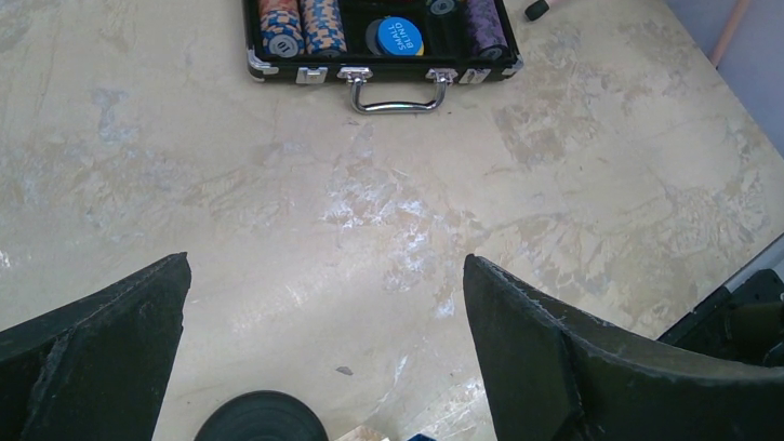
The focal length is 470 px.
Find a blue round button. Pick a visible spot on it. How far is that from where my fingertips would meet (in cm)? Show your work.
Where the fingertips would meet: pixel (326, 264), depth ≈ 14.8 cm
Blue round button: pixel (399, 37), depth ≈ 49.7 cm
Forward = object depth − fingertip depth = 49.7 − 14.8 = 34.9 cm
Right of the fingertips ≈ 6.0 cm
Down from the fingertips ≈ -18.6 cm
Distance = √(forward² + right² + down²) = √(34.9² + 6.0² + (-18.6)²) = 40.0 cm
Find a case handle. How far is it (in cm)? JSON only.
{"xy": [355, 75], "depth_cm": 45.6}
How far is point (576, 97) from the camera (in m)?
0.568
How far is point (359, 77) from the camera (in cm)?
45.7
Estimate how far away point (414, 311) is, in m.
0.428
